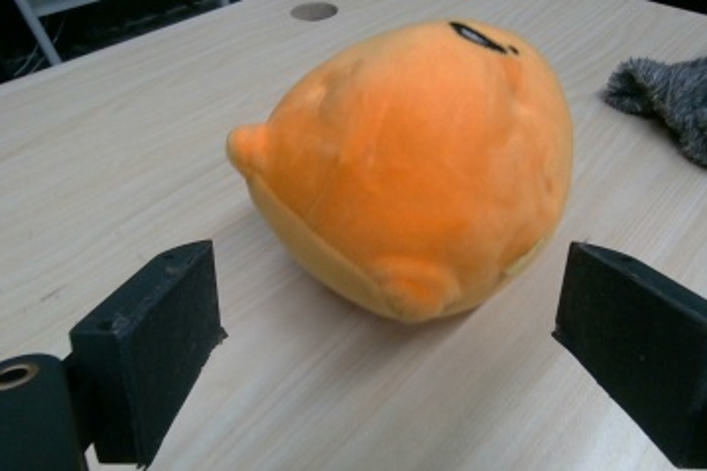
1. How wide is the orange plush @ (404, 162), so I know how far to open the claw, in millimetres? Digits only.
123
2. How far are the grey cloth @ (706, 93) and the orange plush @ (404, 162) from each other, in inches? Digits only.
10.1
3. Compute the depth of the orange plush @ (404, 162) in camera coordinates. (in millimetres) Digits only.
140
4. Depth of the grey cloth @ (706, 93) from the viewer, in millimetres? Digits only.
272
